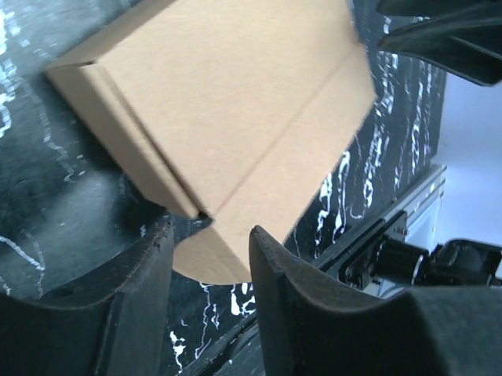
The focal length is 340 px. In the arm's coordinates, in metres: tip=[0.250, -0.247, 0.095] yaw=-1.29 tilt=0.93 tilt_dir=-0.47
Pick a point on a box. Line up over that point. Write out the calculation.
Box: at (217, 89)
Where the gripper would land: (121, 196)
Offset right in the picture: about 0.025 m
Offset up in the picture: about 0.061 m
Picture right, in the arm's axes = (cos(yaw), sin(yaw)) = (cos(-1.29), sin(-1.29)) = (0.277, -0.961)
Picture up, in the arm's axes = (-sin(yaw), cos(yaw)) = (0.961, 0.277)
Move = offset right * picture right + offset up * picture up = 0.025 * (0.277, -0.961) + 0.061 * (0.961, 0.277) = (0.066, -0.007) m
Target = tip + move = (0.250, -0.247) + (0.066, -0.007) = (0.316, -0.254) m
Distance to move = sqrt(0.066^2 + (-0.007)^2) = 0.066 m
Lined up to begin with (within 0.02 m)? 0.066 >= 0.02, so no
